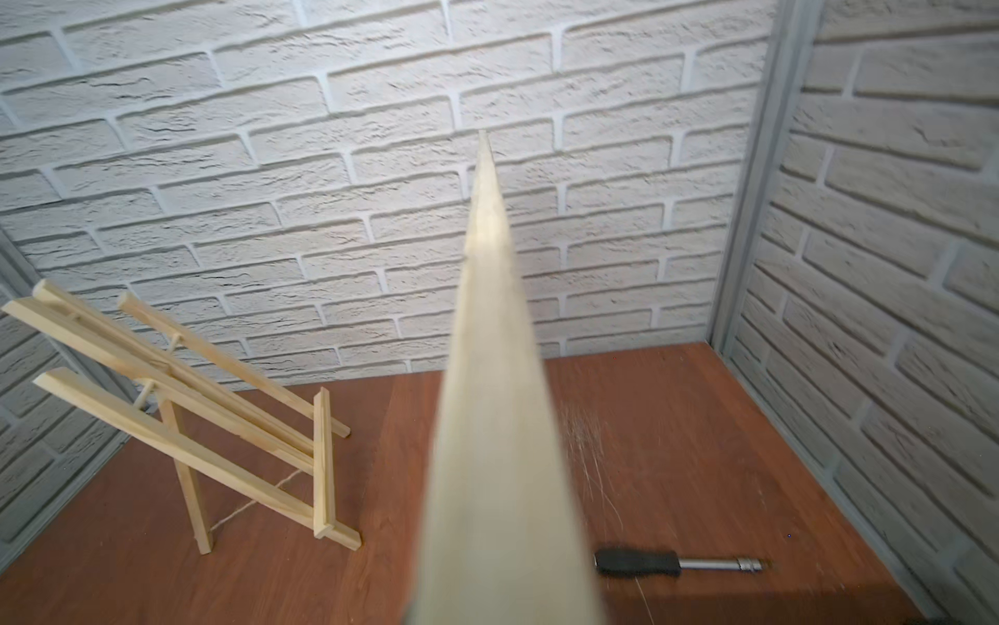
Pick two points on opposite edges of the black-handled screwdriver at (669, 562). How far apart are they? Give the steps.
Actual size ≈ 18.2 cm
Opposite edges: (594, 562), (765, 562)
Apparent size = 765 − 594 = 171 px
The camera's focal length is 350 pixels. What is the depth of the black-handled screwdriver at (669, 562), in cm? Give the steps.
Distance = focal length × actual size / apparent size = 350 × 18.2 / 171 = 37.3 cm
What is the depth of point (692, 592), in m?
0.37
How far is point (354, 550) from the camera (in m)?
0.44
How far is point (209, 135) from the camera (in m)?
0.48
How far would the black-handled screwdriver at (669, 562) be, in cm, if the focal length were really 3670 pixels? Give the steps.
Distance = focal length × actual size / apparent size = 3670 × 18.2 / 171 = 390.6 cm
